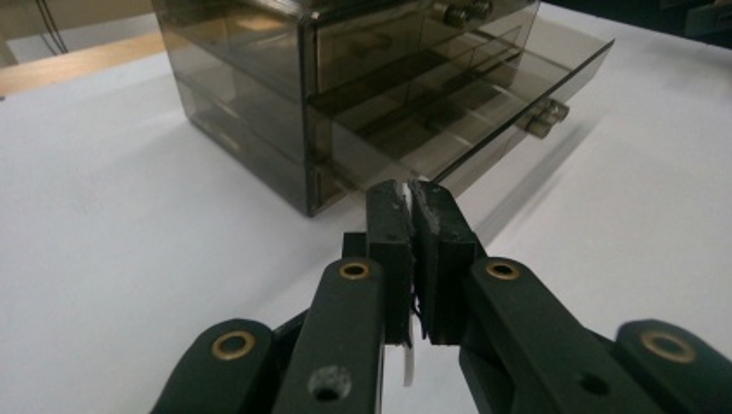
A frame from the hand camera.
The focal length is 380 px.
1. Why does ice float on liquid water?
Ice floats because it is less dense than liquid water.
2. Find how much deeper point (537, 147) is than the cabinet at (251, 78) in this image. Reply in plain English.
Along the viewing axis, point (537, 147) lies beyond the cabinet at (251, 78) by 9.7 cm.
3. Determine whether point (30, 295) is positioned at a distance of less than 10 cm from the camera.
Nope
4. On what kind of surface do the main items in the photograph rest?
A plain white tabletop surface.
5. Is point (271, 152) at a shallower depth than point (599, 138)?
Yep
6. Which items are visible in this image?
A black gripper and a translucent set of drawers with round knobs are visible on a white surface.
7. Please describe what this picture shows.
The picture shows a black robotic gripper with its fingers together in front of a translucent, smoky-brown drawer unit whose lower drawer is pulled open.
